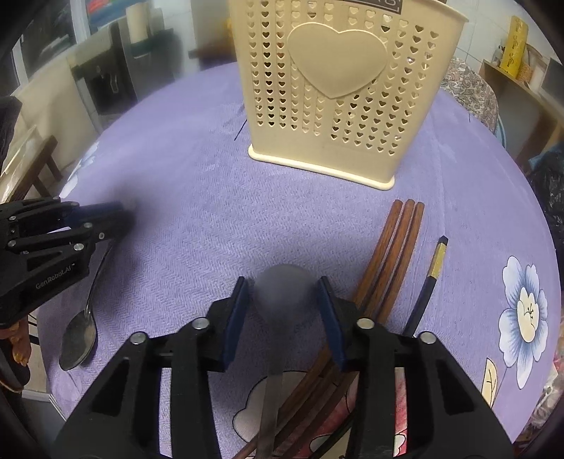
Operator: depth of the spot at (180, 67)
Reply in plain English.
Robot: The spot at (180, 67) sits about 0.689 m away.
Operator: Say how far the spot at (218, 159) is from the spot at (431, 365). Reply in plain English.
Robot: Around 0.206 m.
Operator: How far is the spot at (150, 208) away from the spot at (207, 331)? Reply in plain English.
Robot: About 0.132 m, straight-line.
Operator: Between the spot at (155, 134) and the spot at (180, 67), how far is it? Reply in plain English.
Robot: They're about 0.820 m apart.
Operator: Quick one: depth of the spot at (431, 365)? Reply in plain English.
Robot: It's about 0.048 m away.
